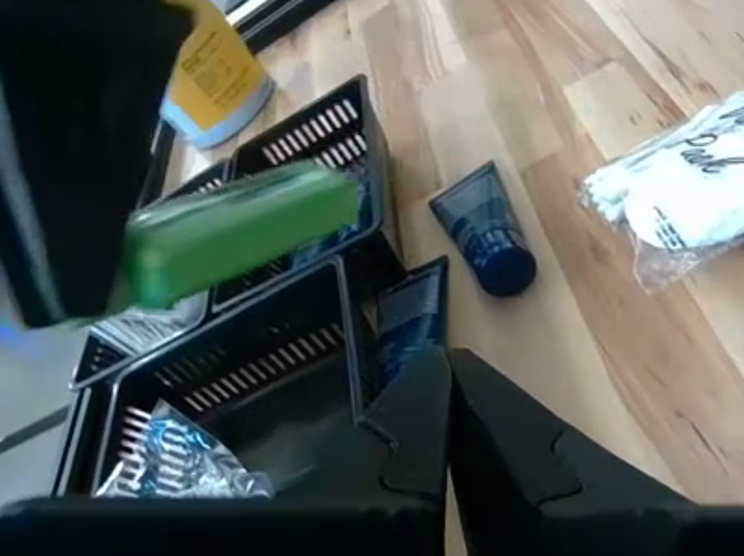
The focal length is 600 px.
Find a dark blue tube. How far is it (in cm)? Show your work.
Pixel: (472, 208)
Endpoints: (462, 253), (514, 220)
Apparent span = √((514 − 462)² + (253 − 220)²) = 62 px
Real span ≈ 3.0 cm
Distance = focal length × real span ÷ apparent span = 600 × 3.0 ÷ 62 = 29.0 cm
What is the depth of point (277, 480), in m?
0.31
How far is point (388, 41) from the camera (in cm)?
53.2
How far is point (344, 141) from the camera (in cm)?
42.7
